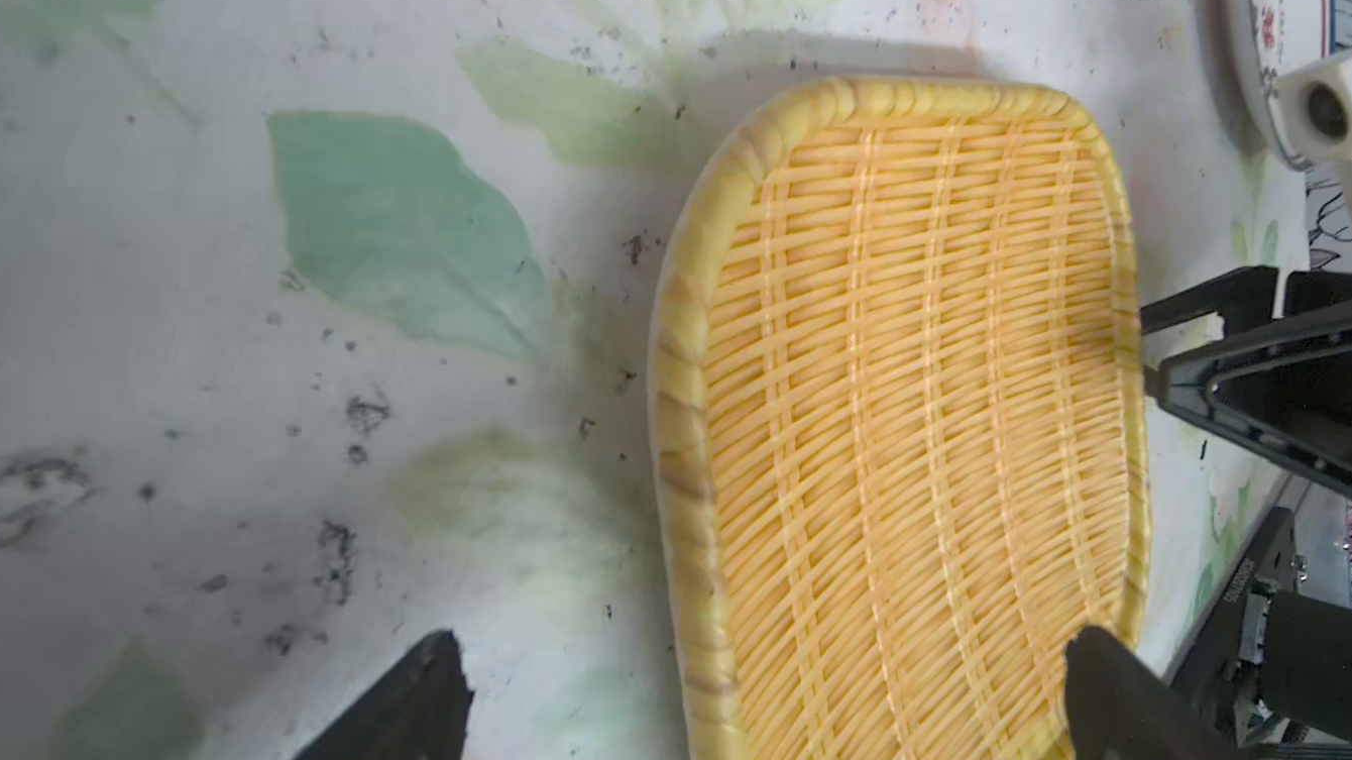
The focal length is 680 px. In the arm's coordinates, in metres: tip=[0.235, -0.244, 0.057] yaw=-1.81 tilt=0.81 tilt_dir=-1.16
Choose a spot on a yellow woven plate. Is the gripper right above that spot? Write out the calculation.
Yellow woven plate: at (898, 381)
Spot straight below the gripper: (602, 554)
Gap right in the image ≈ 0.083 m
Gap up in the image ≈ 0.025 m
Image right, in the arm's axes = (cos(yaw), sin(yaw)) = (cos(-1.81), sin(-1.81)) = (-0.237, -0.972)
Image up, in the arm's axes = (-sin(yaw), cos(yaw)) = (0.972, -0.237)
Move = gap right × image right + gap up × image up = 0.083 × (-0.237, -0.972) + 0.025 × (0.972, -0.237) = (0.005, -0.087) m
Goal = tip + move = (0.235, -0.244) + (0.005, -0.087) = (0.240, -0.331) m
Length of the move = √(0.005² + (-0.087)²) = 0.087 m
Lined up (within 0.02 m)? 0.087 ≥ 0.02, so no
